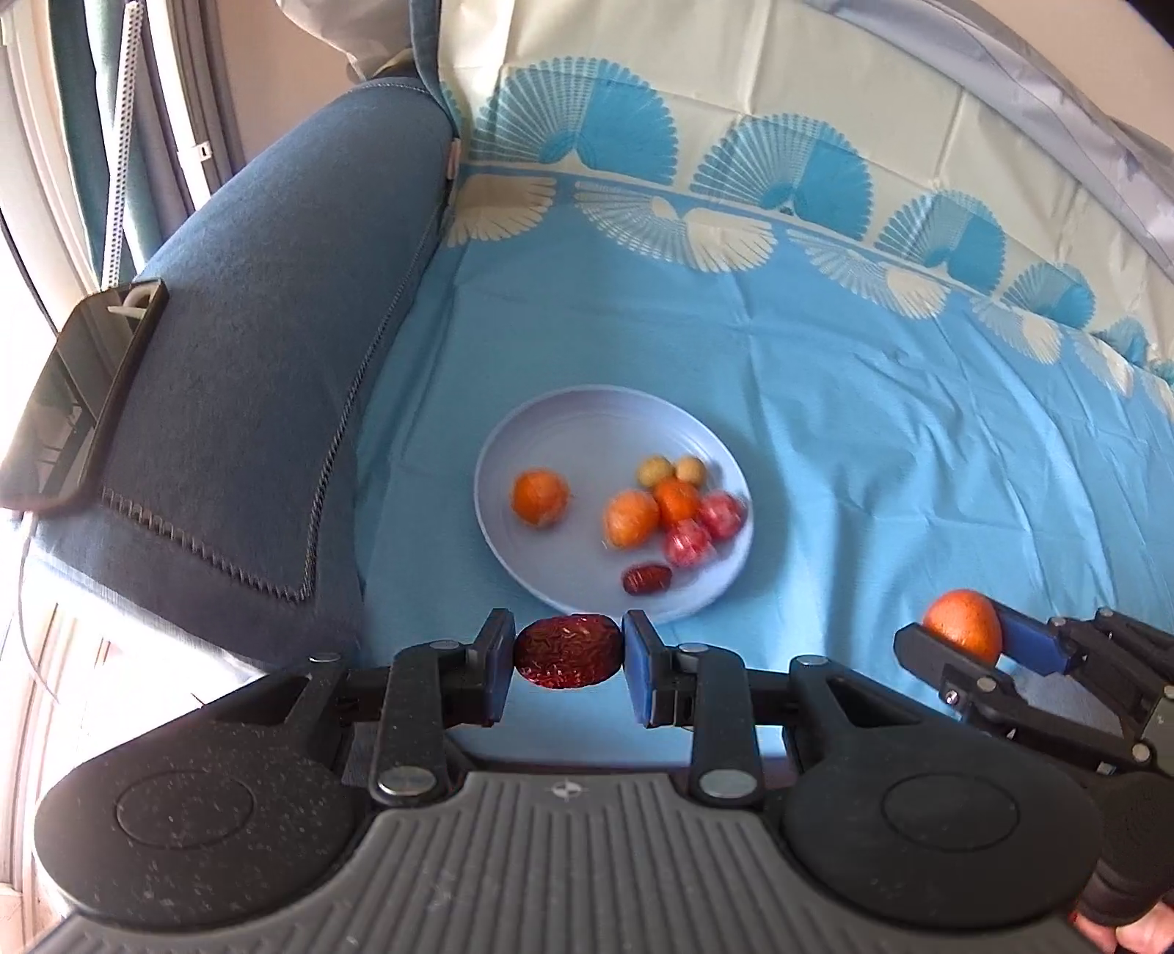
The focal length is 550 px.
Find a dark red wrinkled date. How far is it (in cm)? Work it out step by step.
Location: (650, 577)
Edges: (621, 582), (672, 576)
Size in pixels = sqrt((672 - 621)^2 + (582 - 576)^2) = 51 px
True size ≈ 3.3 cm
Distance = focal length * true size / size in pixels = 550 * 3.3 / 51 = 35.6 cm
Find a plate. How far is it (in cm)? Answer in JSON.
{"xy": [593, 435], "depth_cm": 41.7}
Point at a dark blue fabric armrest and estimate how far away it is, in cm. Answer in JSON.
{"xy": [221, 525], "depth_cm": 22.5}
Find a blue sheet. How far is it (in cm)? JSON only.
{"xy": [910, 455], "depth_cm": 45.9}
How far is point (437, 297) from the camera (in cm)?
50.9
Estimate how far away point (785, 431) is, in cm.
45.9
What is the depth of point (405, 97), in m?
0.508
